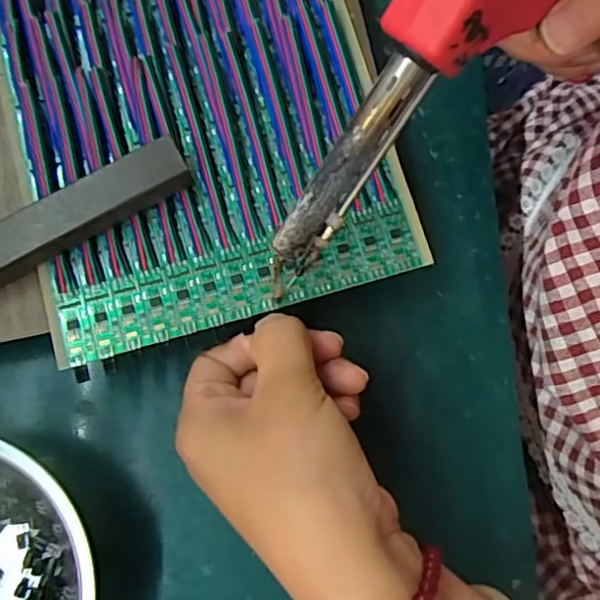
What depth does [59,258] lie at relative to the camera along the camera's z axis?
0.883 feet

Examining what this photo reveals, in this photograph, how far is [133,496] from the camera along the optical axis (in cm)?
28.3

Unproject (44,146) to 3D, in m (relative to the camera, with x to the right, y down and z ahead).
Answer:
(-0.115, -0.069, 0.280)

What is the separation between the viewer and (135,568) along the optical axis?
0.910 ft

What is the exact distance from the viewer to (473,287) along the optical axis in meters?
0.298

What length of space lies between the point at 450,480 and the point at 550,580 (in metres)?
0.161

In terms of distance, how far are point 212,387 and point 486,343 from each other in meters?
0.131

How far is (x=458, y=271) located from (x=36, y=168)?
0.661 ft

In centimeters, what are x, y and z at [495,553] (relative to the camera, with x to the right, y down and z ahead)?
(8.6, 11.1, 27.2)

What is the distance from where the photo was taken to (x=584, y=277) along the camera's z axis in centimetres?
25.7

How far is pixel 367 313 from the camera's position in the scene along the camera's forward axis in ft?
0.980

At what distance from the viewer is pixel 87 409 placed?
288 millimetres

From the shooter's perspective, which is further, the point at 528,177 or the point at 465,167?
the point at 528,177

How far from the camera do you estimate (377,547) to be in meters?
0.200

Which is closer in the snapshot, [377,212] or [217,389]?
[217,389]

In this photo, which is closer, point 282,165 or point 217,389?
point 217,389

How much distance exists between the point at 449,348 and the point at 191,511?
140mm

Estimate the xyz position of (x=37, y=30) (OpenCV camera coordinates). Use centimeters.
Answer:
(-12.0, -12.3, 28.4)

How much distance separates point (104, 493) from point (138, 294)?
94mm

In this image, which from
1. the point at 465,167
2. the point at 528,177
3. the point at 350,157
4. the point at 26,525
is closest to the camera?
the point at 350,157

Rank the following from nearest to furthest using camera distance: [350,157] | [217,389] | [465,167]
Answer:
[350,157] < [217,389] < [465,167]

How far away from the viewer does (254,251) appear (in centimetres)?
27.2

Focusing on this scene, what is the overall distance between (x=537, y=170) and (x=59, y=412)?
0.308m
